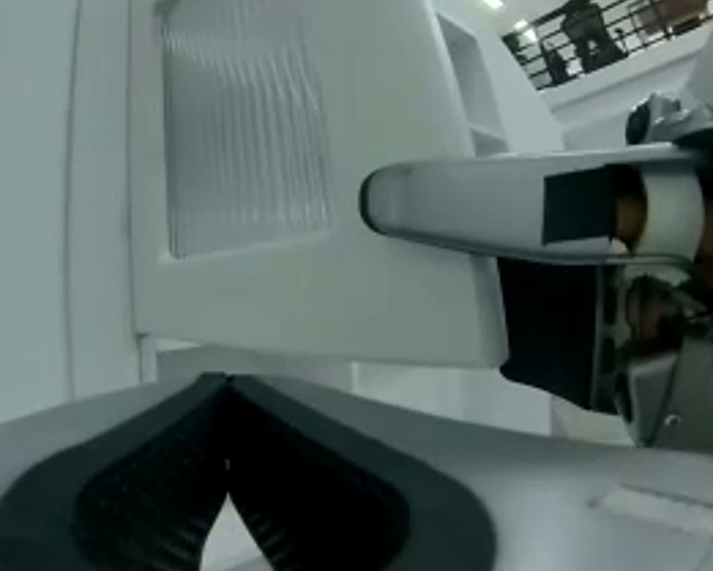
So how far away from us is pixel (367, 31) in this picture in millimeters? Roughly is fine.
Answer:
Around 157 mm.
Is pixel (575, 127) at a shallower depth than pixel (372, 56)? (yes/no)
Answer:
no
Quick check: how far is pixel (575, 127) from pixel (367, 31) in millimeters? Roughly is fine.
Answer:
~4434 mm
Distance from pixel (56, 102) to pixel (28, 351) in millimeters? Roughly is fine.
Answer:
Close to 371 mm.
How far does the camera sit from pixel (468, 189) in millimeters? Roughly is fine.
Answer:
It's 123 mm away.
